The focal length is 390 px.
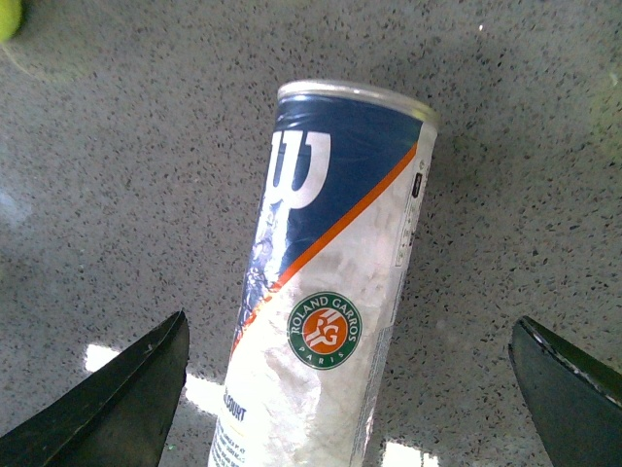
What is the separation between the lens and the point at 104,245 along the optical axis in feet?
0.87

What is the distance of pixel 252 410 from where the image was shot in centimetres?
15.2

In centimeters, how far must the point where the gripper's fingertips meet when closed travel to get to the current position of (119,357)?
5.2

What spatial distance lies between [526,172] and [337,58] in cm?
11.6

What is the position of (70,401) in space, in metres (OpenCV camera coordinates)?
(-0.042, 0.028, 0.067)

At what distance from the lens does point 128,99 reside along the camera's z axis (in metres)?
0.26

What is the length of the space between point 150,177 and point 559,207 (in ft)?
0.77

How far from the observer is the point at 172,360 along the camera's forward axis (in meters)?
0.09

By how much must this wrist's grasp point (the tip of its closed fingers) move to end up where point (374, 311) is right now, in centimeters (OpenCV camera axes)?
(1.6, 0.6, 4.9)

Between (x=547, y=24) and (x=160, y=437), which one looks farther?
(x=547, y=24)

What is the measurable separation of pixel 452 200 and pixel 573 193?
0.181ft

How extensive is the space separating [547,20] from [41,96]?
32.3cm

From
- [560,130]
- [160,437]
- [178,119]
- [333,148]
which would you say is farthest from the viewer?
[178,119]

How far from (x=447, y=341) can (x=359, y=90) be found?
135 mm

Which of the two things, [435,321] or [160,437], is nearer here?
[160,437]

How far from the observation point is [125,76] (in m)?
0.26

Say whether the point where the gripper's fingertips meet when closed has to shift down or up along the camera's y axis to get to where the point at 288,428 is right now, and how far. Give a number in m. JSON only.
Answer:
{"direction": "down", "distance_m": 0.050}

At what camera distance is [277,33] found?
8.81 inches

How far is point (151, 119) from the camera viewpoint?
0.25 m

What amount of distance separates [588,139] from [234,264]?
7.70 inches

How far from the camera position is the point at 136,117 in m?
0.25

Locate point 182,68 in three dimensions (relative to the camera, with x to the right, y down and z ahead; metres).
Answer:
(-0.081, -0.107, 0.243)

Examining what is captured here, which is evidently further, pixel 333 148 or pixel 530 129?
pixel 530 129

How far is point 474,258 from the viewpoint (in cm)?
19.6

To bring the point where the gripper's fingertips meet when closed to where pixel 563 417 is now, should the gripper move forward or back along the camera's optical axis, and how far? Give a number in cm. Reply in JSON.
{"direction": "back", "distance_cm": 1.9}

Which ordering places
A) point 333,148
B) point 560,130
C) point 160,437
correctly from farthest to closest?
point 560,130 → point 333,148 → point 160,437

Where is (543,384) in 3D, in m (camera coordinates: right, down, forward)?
(0.053, 0.033, 0.087)
